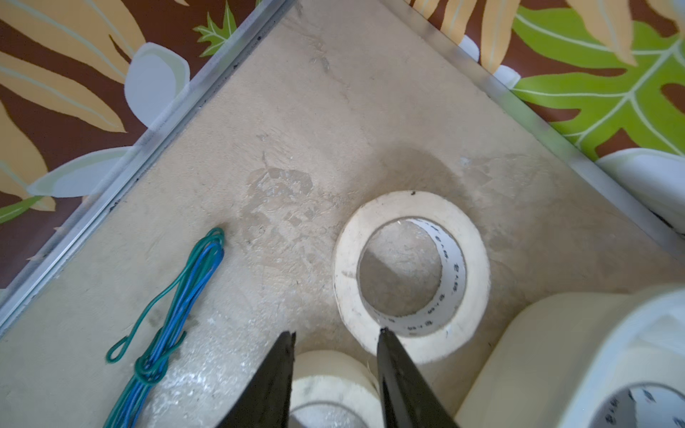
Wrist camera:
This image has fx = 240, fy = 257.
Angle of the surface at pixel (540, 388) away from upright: 10 deg
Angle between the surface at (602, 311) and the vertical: 17 deg
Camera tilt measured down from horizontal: 85 deg
